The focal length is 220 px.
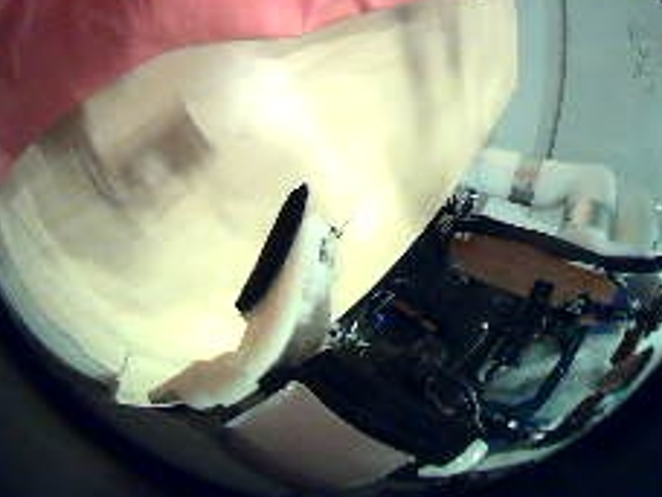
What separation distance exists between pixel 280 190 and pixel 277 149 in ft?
0.09

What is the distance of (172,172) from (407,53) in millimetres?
187

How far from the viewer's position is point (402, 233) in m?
0.27

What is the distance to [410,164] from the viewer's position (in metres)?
0.20

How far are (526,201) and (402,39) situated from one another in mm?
377

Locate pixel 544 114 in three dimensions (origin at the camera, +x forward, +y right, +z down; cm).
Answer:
(66.9, 107.4, -46.4)

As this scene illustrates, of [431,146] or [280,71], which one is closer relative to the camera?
[280,71]

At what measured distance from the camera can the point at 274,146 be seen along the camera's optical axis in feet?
0.37

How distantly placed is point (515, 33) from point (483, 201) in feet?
4.13

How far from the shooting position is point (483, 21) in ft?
0.49

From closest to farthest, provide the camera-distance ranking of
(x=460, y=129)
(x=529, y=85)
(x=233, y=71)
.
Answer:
(x=233, y=71)
(x=460, y=129)
(x=529, y=85)

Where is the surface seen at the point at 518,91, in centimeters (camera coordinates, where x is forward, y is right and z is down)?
(65.4, 93.2, -59.7)

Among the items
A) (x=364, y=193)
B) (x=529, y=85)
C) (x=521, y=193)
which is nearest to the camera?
(x=364, y=193)

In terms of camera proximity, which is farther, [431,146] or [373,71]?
[431,146]

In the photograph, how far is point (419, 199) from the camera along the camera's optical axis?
0.832 feet

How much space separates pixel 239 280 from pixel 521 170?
1.409ft

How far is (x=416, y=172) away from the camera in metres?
0.22

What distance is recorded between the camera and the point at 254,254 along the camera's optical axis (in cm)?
15.6

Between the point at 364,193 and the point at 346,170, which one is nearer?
the point at 346,170

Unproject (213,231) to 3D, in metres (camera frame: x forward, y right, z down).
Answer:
(0.128, -0.067, -0.004)

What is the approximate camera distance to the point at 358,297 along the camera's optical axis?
0.964 feet

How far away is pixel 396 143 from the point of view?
17.3cm

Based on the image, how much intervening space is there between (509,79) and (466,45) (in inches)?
13.04
